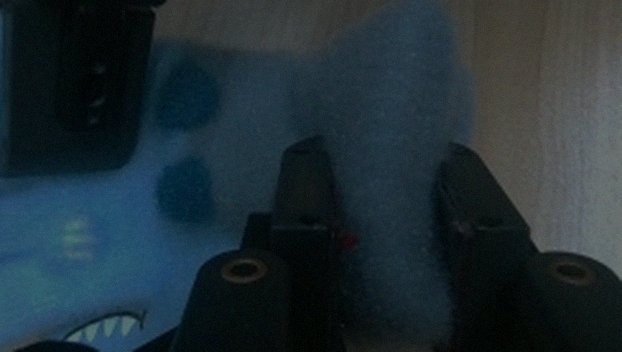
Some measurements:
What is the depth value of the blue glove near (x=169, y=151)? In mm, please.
101
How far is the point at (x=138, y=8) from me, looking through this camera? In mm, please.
102
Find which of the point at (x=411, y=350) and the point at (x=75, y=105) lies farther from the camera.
point at (x=75, y=105)
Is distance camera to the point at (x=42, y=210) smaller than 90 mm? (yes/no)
No.
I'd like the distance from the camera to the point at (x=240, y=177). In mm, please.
100
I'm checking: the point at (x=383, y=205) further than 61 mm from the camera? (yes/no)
Yes.
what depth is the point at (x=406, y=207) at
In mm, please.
86
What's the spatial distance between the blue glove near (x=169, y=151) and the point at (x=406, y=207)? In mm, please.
44
